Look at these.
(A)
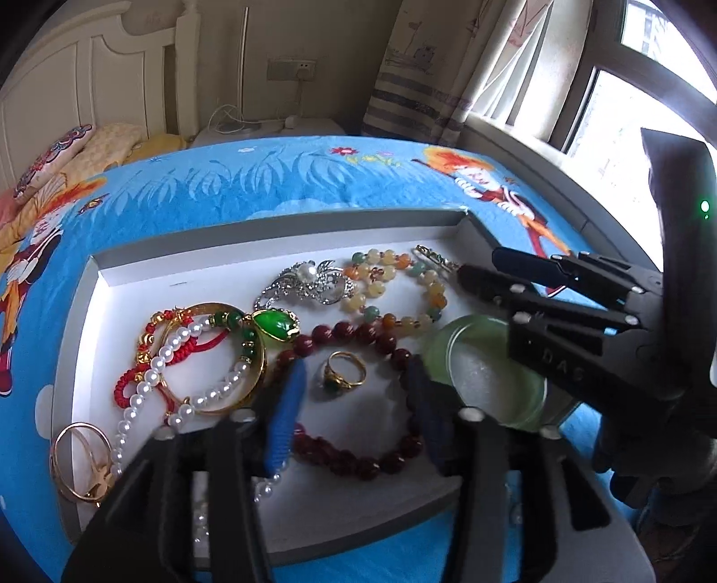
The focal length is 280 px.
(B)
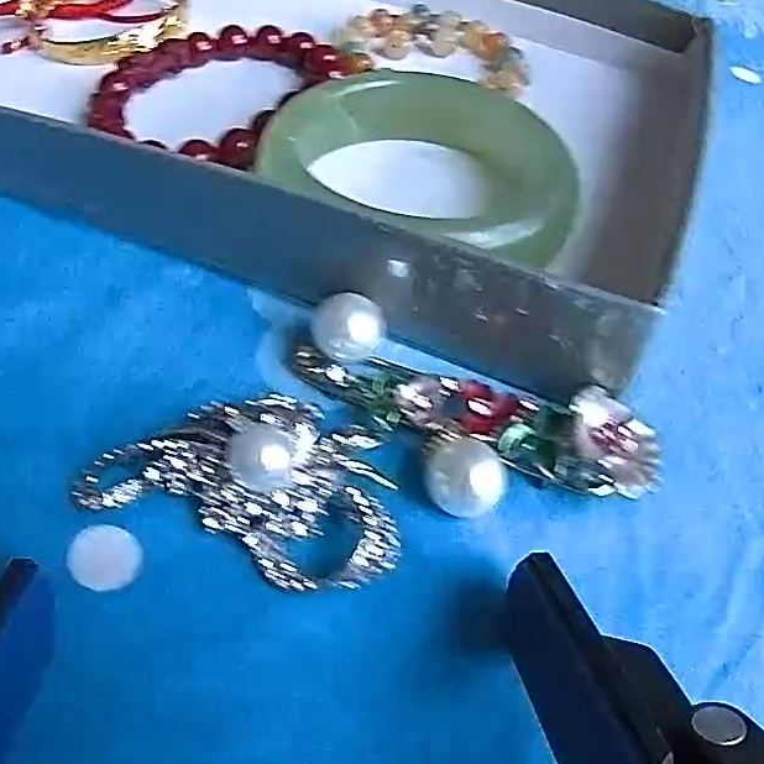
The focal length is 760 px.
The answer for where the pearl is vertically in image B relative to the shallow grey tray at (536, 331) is down.
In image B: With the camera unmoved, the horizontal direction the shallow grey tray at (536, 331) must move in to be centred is left.
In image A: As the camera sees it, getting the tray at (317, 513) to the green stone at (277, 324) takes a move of 0.023 metres left, 0.078 metres up and 0.045 metres forward.
